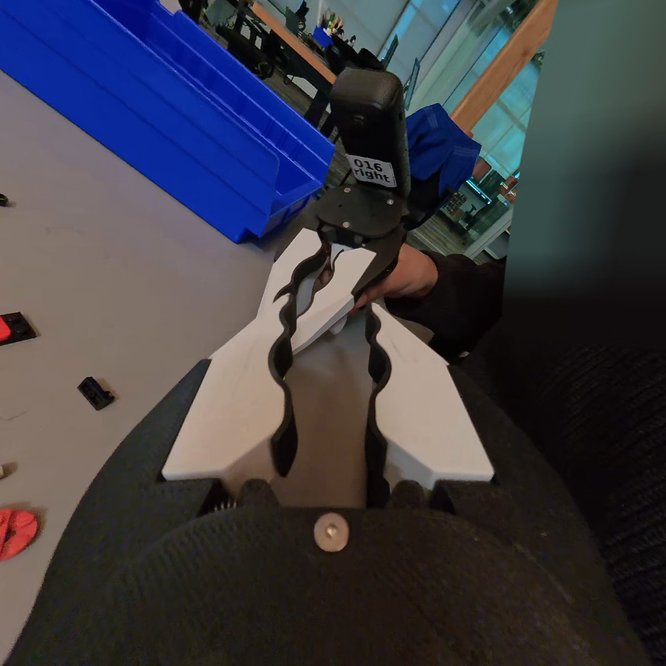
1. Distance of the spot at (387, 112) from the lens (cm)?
17.4 centimetres
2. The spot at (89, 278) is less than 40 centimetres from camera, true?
Yep
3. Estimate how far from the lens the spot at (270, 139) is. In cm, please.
41.9 centimetres
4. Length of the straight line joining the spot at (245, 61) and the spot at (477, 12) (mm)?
4440 millimetres
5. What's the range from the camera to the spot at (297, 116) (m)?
0.398 metres
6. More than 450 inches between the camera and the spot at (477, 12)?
Nope
